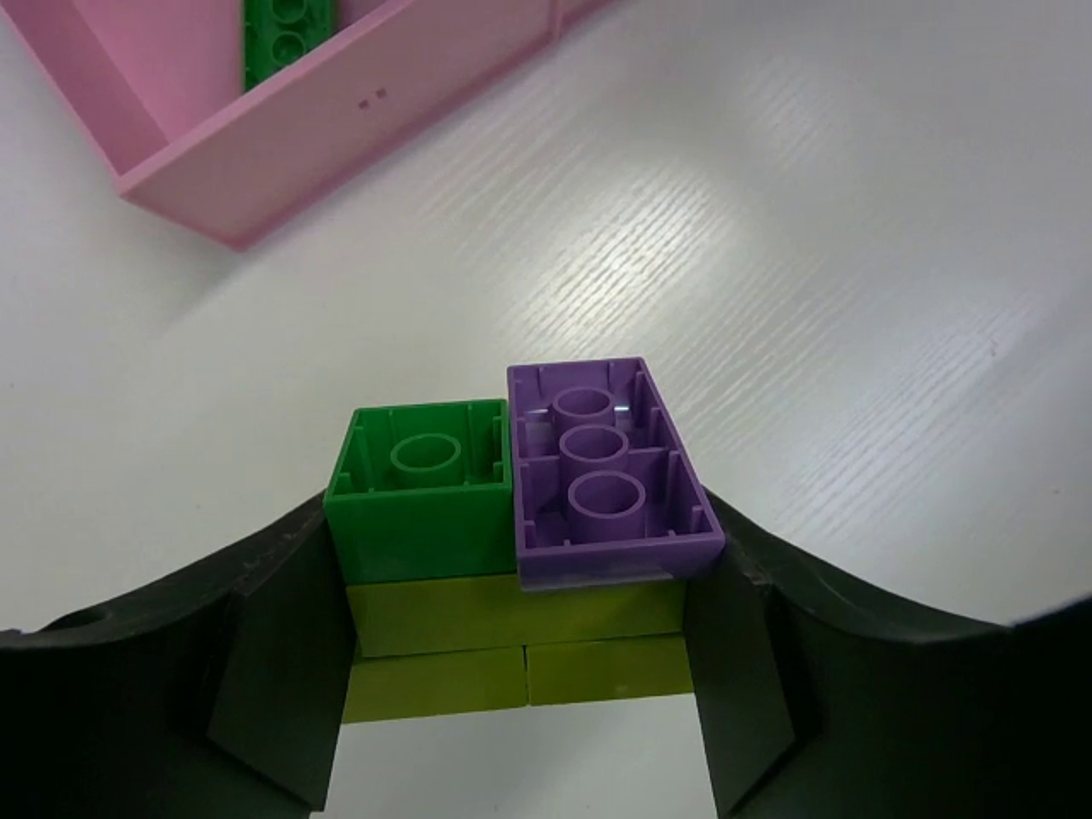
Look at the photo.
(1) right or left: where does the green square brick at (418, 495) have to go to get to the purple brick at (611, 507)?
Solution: Right
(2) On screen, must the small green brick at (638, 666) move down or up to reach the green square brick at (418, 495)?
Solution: Up
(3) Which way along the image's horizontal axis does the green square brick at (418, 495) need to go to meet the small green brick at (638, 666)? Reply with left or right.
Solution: Right
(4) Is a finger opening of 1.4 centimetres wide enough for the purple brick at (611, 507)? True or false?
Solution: False
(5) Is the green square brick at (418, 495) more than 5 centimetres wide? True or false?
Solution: False
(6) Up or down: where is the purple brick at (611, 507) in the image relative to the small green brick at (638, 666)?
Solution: Up
